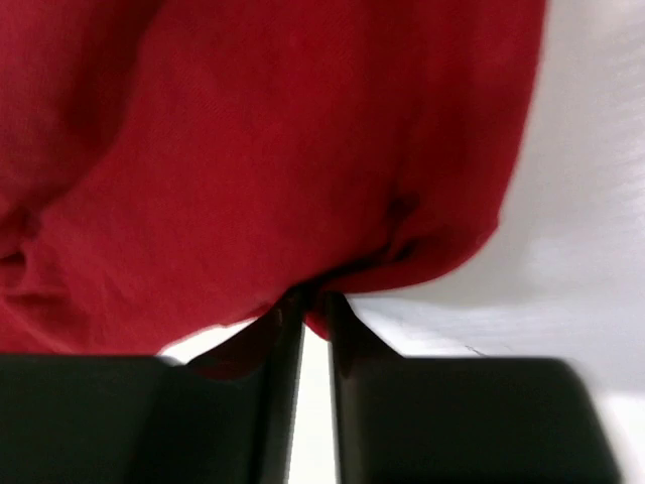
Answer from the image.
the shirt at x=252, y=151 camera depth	12.4 centimetres
